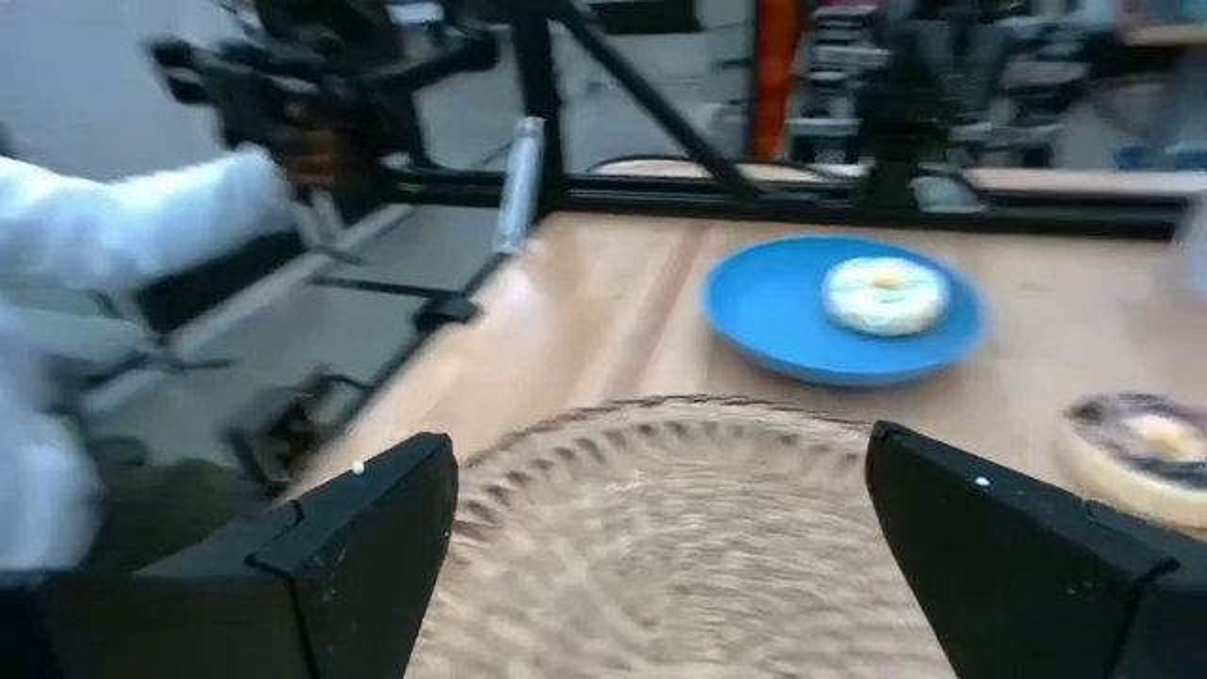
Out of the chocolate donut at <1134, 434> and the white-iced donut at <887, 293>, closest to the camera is the chocolate donut.
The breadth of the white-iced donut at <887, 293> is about 84 mm.
